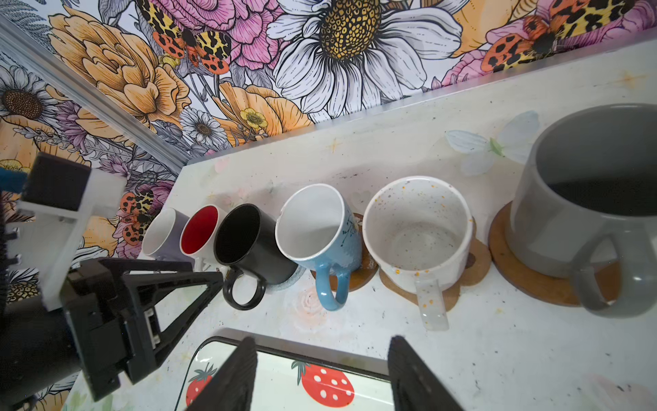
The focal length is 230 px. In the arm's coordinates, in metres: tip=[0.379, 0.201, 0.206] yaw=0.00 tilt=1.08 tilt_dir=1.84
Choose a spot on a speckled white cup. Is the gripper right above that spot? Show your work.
Speckled white cup: at (418, 217)
Going straight down, the gripper lands at: (403, 359)
Error right in the picture ≈ 0.049 m
Error up in the picture ≈ 0.131 m
Picture right, in the arm's axes = (cos(yaw), sin(yaw)) = (cos(0.00), sin(0.00)) = (1.000, 0.000)
Picture up, in the arm's axes = (-sin(yaw), cos(yaw)) = (0.000, 1.000)
Move = error right × picture right + error up × picture up = 0.049 × (1.000, 0.000) + 0.131 × (0.000, 1.000) = (0.049, 0.131) m
Goal = tip + move = (0.379, 0.201) + (0.049, 0.131) = (0.428, 0.332) m
Distance to move = √(0.049² + 0.131²) = 0.140 m
Lined up (within 0.02 m)? 0.140 ≥ 0.02, so no
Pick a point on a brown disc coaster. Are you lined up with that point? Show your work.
Brown disc coaster: at (548, 288)
Going straight down, the gripper lands at: (403, 359)
Error right in the picture ≈ 0.143 m
Error up in the picture ≈ 0.050 m
Picture right, in the arm's axes = (cos(yaw), sin(yaw)) = (cos(0.00), sin(0.00)) = (1.000, 0.000)
Picture up, in the arm's axes = (-sin(yaw), cos(yaw)) = (0.000, 1.000)
Move = error right × picture right + error up × picture up = 0.143 × (1.000, 0.000) + 0.050 × (0.000, 1.000) = (0.143, 0.050) m
Goal = tip + move = (0.379, 0.201) + (0.143, 0.050) = (0.522, 0.251) m
Distance to move = √(0.143² + 0.050²) = 0.151 m
Lined up (within 0.02 m)? 0.151 ≥ 0.02, so no
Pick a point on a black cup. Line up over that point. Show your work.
Black cup: at (254, 259)
Going straight down, the gripper lands at: (403, 359)
Error right in the picture ≈ -0.145 m
Error up in the picture ≈ 0.102 m
Picture right, in the arm's axes = (cos(yaw), sin(yaw)) = (cos(0.00), sin(0.00)) = (1.000, 0.000)
Picture up, in the arm's axes = (-sin(yaw), cos(yaw)) = (0.000, 1.000)
Move = error right × picture right + error up × picture up = -0.145 × (1.000, 0.000) + 0.102 × (0.000, 1.000) = (-0.145, 0.102) m
Goal = tip + move = (0.379, 0.201) + (-0.145, 0.102) = (0.234, 0.303) m
Distance to move = √((-0.145)² + 0.102²) = 0.177 m
Lined up before moving (within 0.02 m)? 0.177 ≥ 0.02, so no
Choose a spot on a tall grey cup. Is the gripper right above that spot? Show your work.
Tall grey cup: at (582, 221)
Going straight down, the gripper lands at: (403, 359)
Error right in the picture ≈ 0.136 m
Error up in the picture ≈ 0.062 m
Picture right, in the arm's axes = (cos(yaw), sin(yaw)) = (cos(0.00), sin(0.00)) = (1.000, 0.000)
Picture up, in the arm's axes = (-sin(yaw), cos(yaw)) = (0.000, 1.000)
Move = error right × picture right + error up × picture up = 0.136 × (1.000, 0.000) + 0.062 × (0.000, 1.000) = (0.136, 0.062) m
Goal = tip + move = (0.379, 0.201) + (0.136, 0.062) = (0.515, 0.263) m
Distance to move = √(0.136² + 0.062²) = 0.149 m
Lined up (within 0.02 m)? 0.149 ≥ 0.02, so no
